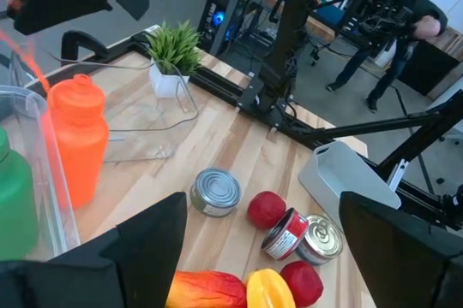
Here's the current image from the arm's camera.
If the robot exchanged the positions of the orange plastic bottle at (75, 95) and the green bottle at (1, 208), would the orange plastic bottle at (75, 95) appear on the right or left of the green bottle at (1, 208)?
Answer: left
Knock the green bottle at (1, 208) into the orange plastic bottle at (75, 95): which way does the orange plastic bottle at (75, 95) go on camera, right or left?
Answer: right
